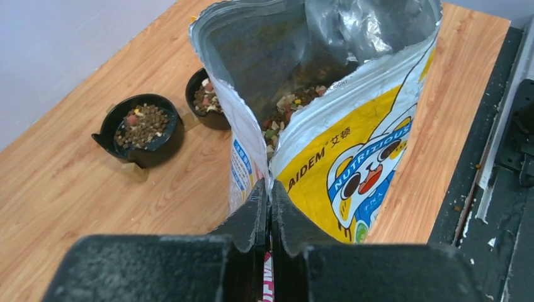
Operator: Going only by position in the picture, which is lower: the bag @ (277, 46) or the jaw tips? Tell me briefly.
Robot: In the picture, the jaw tips appear lower than the bag @ (277, 46).
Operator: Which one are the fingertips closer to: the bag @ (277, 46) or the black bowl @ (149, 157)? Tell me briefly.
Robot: I'd say the bag.
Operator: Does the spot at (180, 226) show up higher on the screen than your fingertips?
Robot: No.
